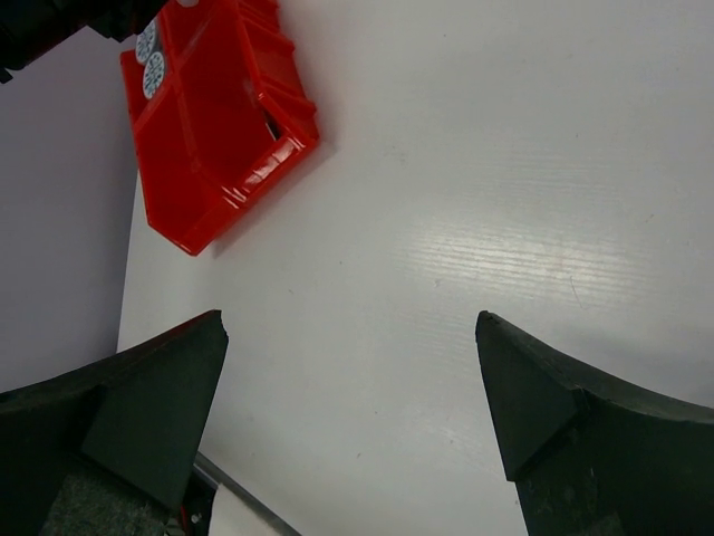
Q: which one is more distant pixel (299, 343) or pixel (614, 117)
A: Pixel (299, 343).
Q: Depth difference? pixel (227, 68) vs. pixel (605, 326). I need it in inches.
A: Something like 9.2 inches.
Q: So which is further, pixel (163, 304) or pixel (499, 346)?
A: Probably pixel (163, 304).
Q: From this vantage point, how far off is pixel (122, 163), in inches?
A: Looks like 29.7 inches.
